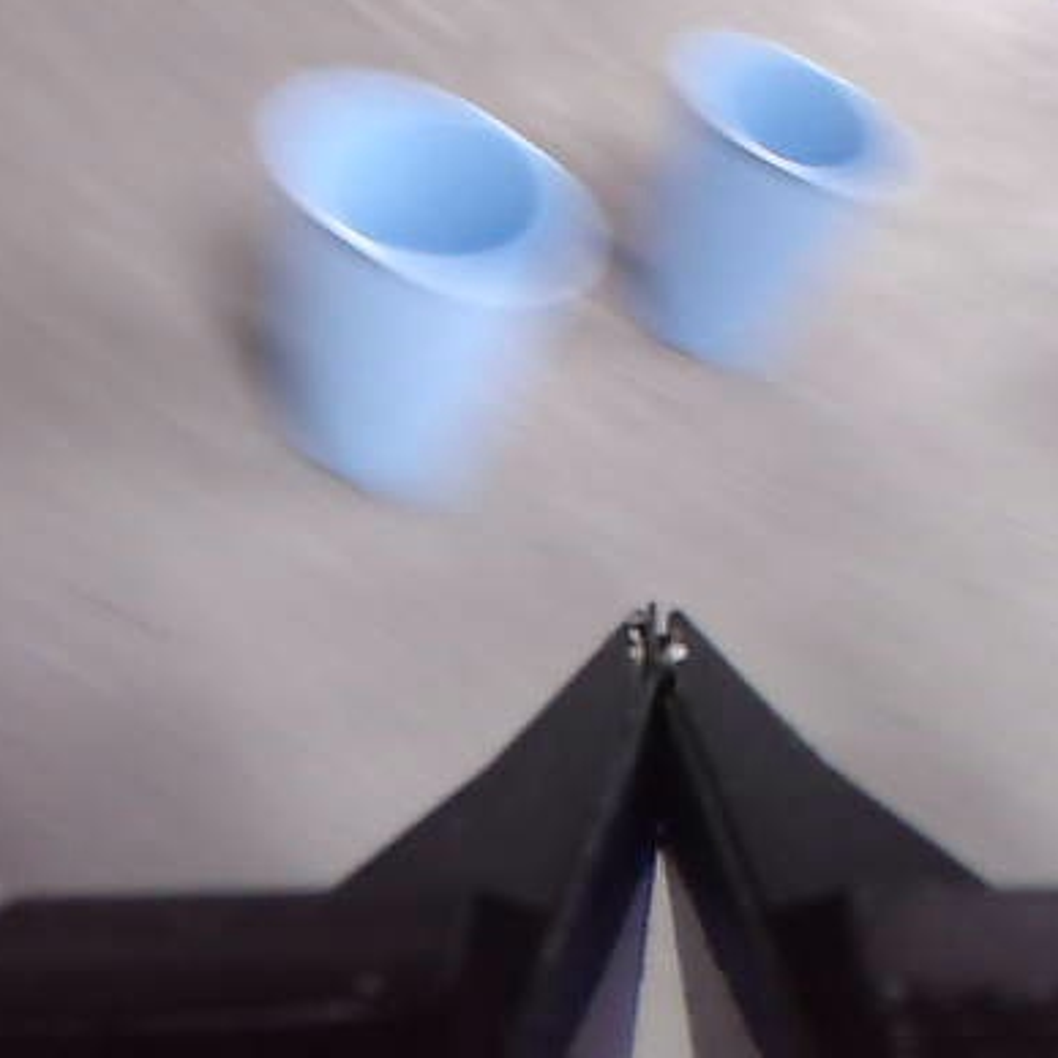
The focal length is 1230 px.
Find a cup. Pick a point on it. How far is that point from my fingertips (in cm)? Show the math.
Where the fingertips would meet: at (655, 655), depth ~ 13.3 cm
Cup: at (432, 241), depth ~ 40.9 cm
Ahead = object depth - fingertip depth = 40.9 - 13.3 = 27.6 cm
Right of the fingertips ~ -7.4 cm
Down from the fingertips ~ -8.1 cm
Straight-line distance = sqrt(ahead**2 + right**2 + down**2) = sqrt(27.6**2 + (-7.4)**2 + (-8.1)**2) = 29.7 cm
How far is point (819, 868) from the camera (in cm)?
8.1
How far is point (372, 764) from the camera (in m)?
0.345
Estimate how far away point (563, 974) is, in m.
0.079
